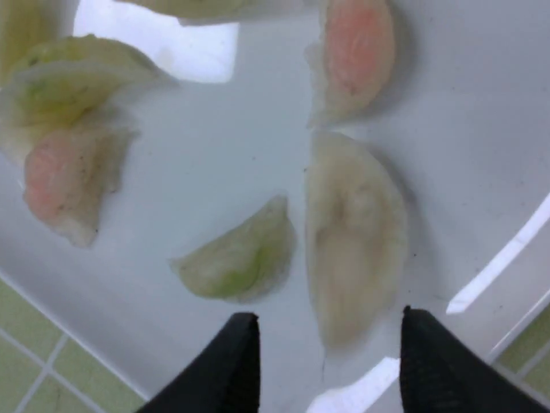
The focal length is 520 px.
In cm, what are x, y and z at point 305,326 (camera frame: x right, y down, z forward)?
(1.1, 4.2, 18.3)

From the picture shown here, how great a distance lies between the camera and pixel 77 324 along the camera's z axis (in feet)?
0.654

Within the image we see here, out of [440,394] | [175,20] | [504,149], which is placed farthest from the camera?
[175,20]

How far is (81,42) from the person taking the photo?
188mm

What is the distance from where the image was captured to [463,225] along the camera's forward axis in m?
0.163

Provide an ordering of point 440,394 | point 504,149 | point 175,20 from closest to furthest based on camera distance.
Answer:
point 440,394 < point 504,149 < point 175,20

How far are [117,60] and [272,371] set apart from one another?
123 mm

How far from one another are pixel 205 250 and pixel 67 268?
5.7 cm

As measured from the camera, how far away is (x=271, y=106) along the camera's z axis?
0.575ft

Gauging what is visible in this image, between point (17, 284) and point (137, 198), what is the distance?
56 millimetres

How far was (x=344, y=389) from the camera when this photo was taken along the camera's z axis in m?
0.181

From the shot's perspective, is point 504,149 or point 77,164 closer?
point 504,149

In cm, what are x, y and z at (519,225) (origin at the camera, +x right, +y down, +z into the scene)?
(7.6, 0.6, 15.8)

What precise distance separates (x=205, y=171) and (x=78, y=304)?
73 mm

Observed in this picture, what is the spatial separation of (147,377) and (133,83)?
0.107 m

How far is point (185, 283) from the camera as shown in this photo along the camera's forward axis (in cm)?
19.2

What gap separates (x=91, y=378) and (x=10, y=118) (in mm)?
107

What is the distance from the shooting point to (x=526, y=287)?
0.152 meters

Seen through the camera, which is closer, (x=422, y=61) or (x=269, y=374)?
(x=422, y=61)

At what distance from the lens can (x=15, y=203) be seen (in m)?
0.208

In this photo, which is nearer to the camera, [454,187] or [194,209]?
[454,187]

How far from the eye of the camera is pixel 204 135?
183 mm

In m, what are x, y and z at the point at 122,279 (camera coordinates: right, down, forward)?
(-0.057, 0.028, 0.201)
